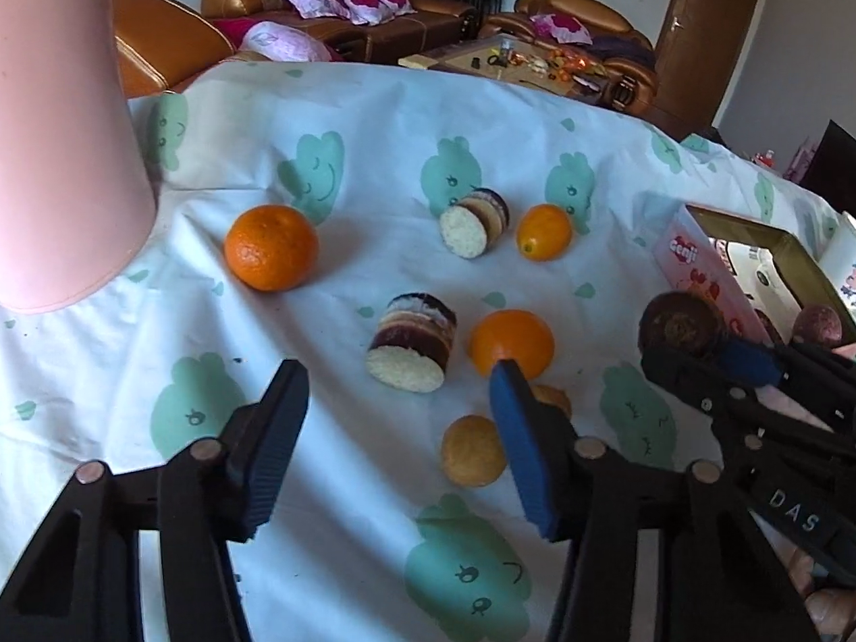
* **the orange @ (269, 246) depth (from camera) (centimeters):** 18.6
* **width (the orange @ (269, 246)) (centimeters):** 4.5
